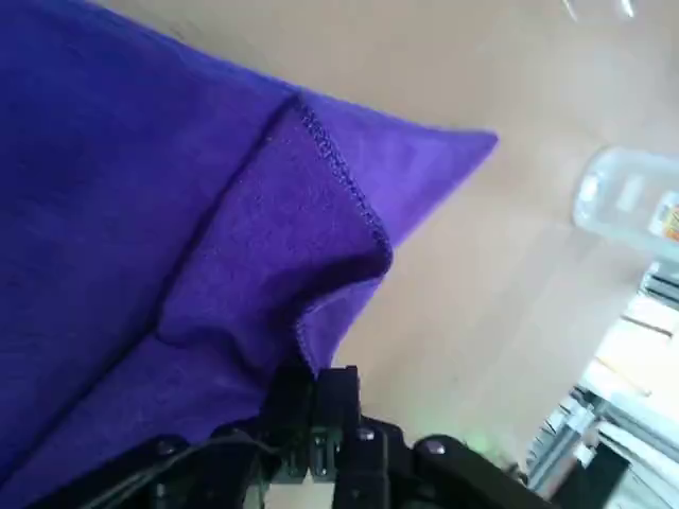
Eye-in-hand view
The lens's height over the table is six inches.
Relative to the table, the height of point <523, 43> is zero inches.
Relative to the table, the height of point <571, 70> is zero inches.
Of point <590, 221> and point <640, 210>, point <640, 210> is higher.
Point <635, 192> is two inches above the table.
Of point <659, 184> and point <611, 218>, point <659, 184> is higher.
